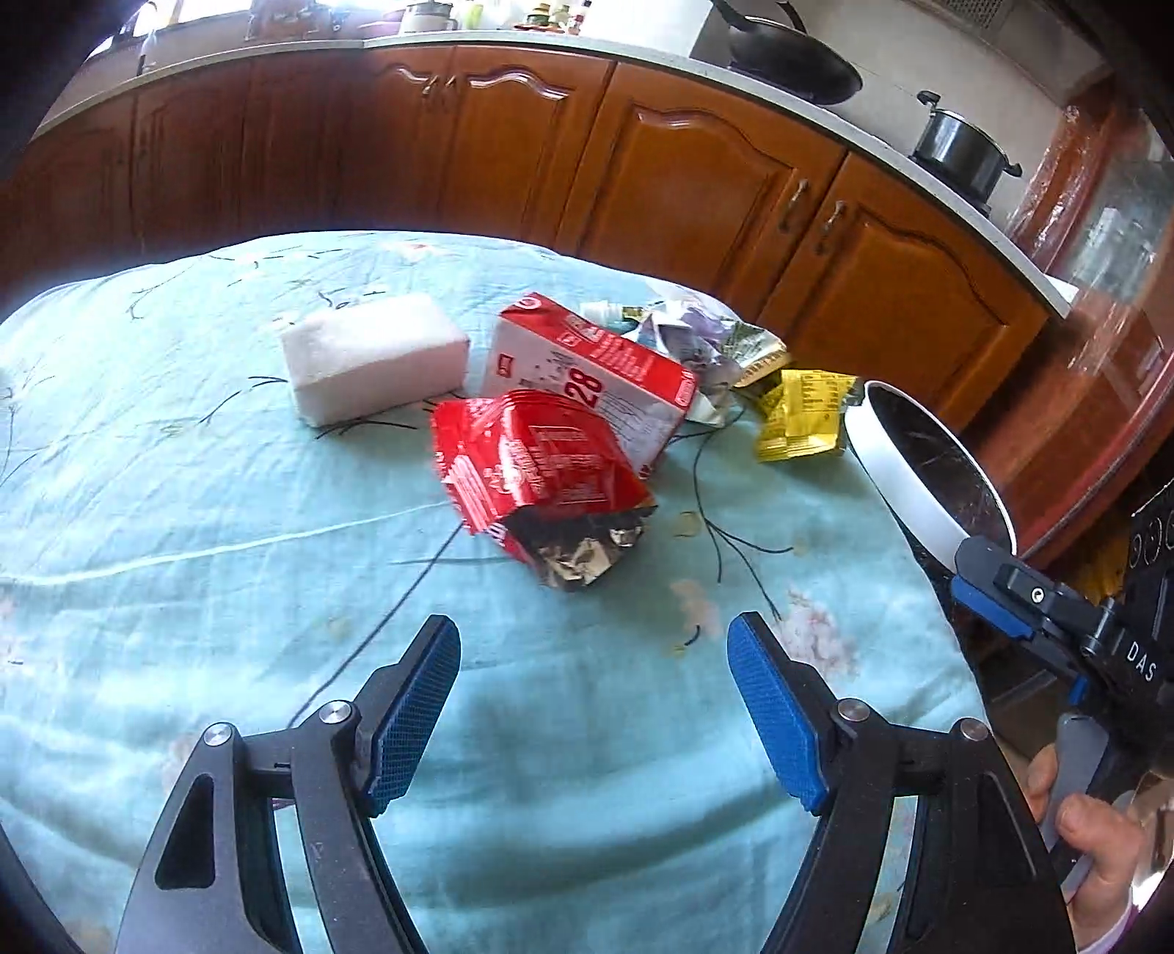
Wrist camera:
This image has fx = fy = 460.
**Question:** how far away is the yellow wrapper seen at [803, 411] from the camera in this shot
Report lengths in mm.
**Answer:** 230

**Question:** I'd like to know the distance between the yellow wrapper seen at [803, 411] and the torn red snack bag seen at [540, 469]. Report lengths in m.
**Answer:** 0.17

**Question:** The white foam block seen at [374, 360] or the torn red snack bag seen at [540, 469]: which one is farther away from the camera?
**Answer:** white foam block

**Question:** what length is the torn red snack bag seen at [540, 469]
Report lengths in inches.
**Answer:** 3

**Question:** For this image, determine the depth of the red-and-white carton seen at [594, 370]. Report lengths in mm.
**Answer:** 179

